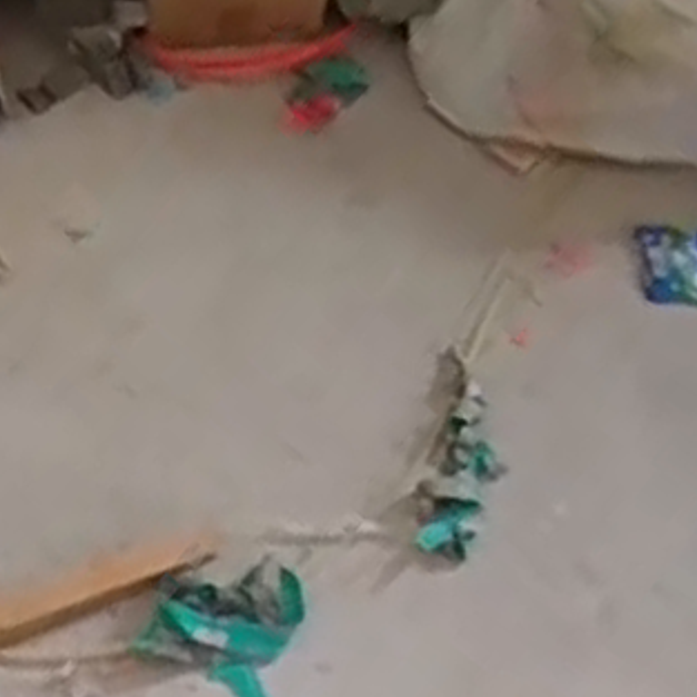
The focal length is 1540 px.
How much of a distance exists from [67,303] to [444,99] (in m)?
0.599

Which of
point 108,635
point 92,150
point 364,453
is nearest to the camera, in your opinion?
point 108,635

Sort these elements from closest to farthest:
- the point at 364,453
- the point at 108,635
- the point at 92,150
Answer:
1. the point at 108,635
2. the point at 364,453
3. the point at 92,150

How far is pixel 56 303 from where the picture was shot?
1.768 meters

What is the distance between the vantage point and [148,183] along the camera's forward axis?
1925 mm

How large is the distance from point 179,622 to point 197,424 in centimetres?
23.5

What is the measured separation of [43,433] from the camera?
67.36 inches

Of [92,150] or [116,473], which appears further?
[92,150]

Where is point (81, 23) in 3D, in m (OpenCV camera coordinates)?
(-0.343, -0.419, 1.940)

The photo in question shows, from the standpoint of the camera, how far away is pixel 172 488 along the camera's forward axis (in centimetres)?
168.3

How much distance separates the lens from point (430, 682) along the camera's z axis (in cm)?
158.0

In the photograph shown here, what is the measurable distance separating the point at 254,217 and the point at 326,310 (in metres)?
0.174

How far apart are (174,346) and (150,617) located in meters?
0.325

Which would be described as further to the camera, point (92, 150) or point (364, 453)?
point (92, 150)

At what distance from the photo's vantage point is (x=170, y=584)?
1593mm

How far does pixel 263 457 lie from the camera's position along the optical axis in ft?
5.517

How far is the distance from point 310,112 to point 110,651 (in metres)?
0.793

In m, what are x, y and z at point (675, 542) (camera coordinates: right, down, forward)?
(0.361, 0.213, 1.819)

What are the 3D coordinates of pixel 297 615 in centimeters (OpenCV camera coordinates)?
(-5.5, 27.1, 161.4)

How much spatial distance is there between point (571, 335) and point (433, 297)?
16.8cm

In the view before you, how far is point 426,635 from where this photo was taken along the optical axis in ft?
5.272

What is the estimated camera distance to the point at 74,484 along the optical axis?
1.692 m
